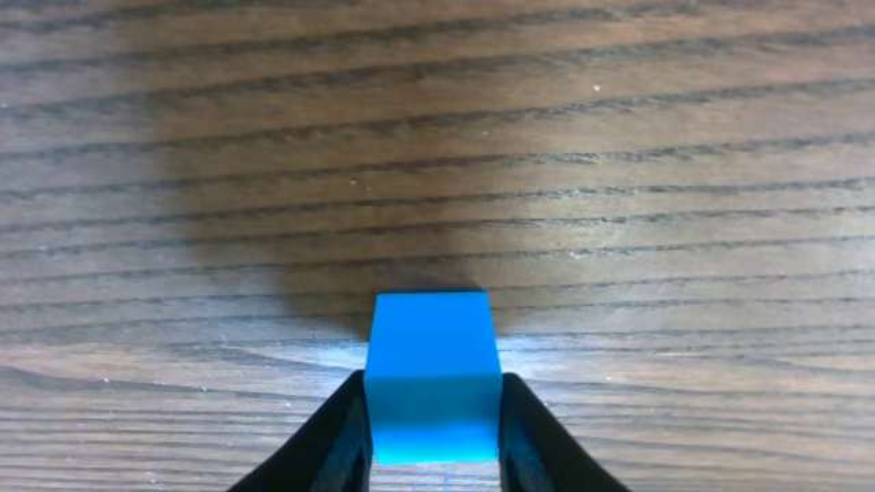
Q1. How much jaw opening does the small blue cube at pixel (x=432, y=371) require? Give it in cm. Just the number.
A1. 2.5

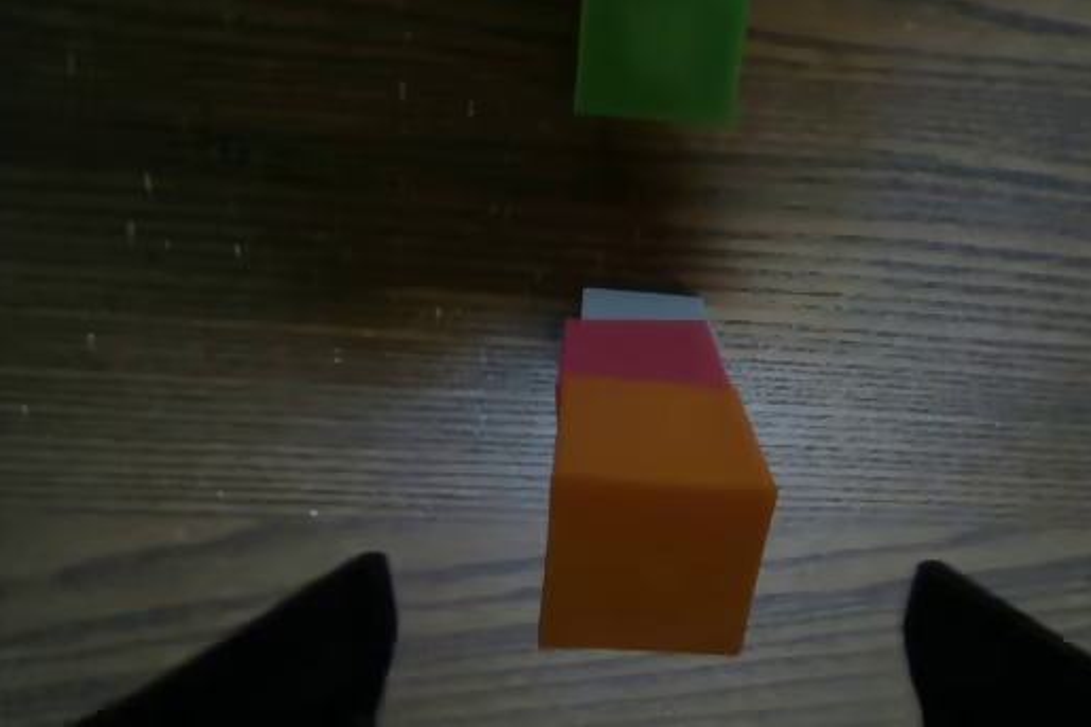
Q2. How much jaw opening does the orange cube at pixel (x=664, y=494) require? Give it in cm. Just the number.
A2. 2.6

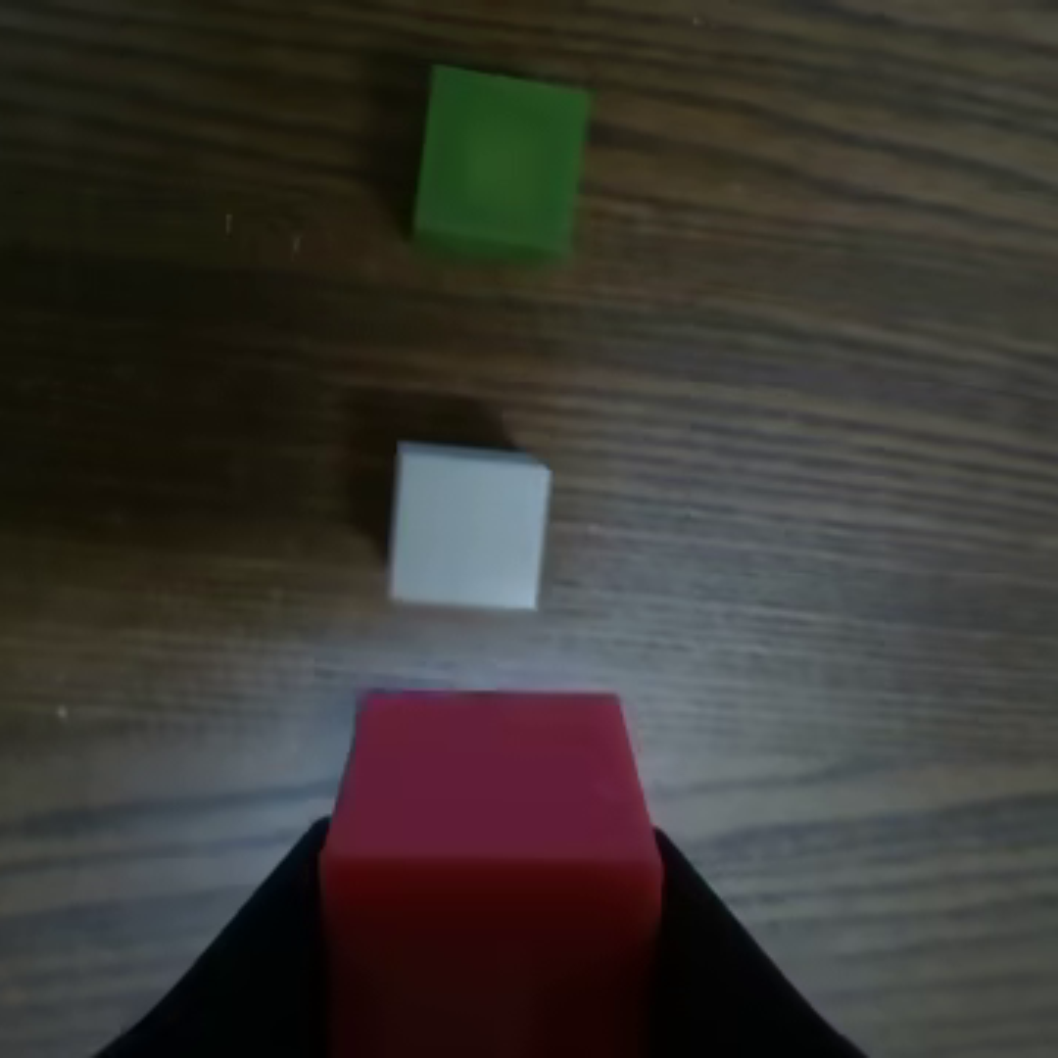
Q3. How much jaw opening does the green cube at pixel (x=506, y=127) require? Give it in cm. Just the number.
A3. 2.5

